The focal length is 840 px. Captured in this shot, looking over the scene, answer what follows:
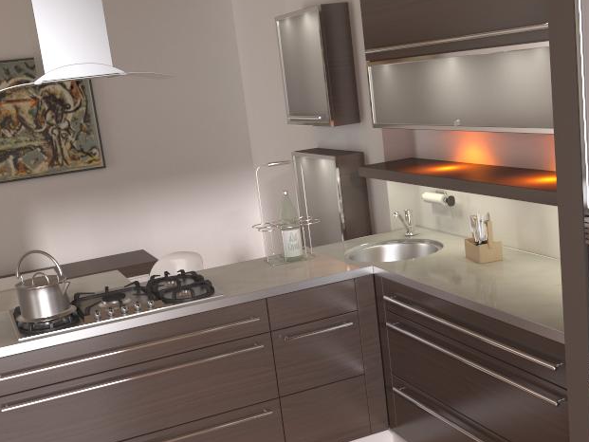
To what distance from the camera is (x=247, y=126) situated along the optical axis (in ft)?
21.1

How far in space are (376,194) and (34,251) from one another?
1.81m

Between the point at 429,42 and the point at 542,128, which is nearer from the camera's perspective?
the point at 542,128

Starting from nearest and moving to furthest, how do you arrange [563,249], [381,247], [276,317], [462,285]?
[563,249]
[462,285]
[276,317]
[381,247]

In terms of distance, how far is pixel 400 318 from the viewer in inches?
134

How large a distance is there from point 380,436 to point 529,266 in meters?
1.09

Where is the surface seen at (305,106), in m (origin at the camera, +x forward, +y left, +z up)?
(4.56, -0.06, 0.61)

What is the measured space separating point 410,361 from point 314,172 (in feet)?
5.01

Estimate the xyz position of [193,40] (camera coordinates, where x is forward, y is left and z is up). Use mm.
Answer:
(6216, 734, 1309)

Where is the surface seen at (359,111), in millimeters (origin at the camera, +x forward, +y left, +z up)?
(4330, -336, 560)

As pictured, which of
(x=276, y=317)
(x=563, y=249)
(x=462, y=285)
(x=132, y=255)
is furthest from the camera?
(x=132, y=255)

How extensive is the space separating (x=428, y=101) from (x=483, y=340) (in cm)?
105

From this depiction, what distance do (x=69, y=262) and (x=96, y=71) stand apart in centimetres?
312

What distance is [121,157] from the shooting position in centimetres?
612

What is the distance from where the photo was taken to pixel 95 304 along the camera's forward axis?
3300 millimetres

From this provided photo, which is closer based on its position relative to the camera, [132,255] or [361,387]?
[361,387]

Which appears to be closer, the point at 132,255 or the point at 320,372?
the point at 320,372

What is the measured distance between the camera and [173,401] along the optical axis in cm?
329

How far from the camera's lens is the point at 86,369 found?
315 cm

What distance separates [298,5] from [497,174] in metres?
1.98

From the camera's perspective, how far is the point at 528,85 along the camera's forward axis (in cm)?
280

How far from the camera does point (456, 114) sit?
322 centimetres

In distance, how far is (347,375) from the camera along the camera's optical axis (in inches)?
141
